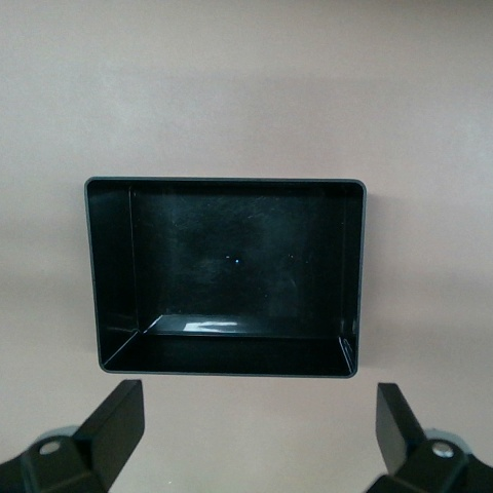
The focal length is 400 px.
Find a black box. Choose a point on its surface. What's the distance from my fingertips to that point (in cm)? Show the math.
Where the fingertips would meet: pixel (264, 392), depth ~ 16.4 cm
Black box: pixel (226, 183), depth ~ 50.5 cm
Forward = object depth - fingertip depth = 50.5 - 16.4 = 34.1 cm
Right of the fingertips ~ -7.0 cm
Down from the fingertips ~ -14.2 cm
Straight-line distance = sqrt(forward**2 + right**2 + down**2) = sqrt(34.1**2 + (-7.0)**2 + (-14.2)**2) = 37.6 cm
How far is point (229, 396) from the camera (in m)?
0.596
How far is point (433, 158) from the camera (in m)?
0.528
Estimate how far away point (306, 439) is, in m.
0.604
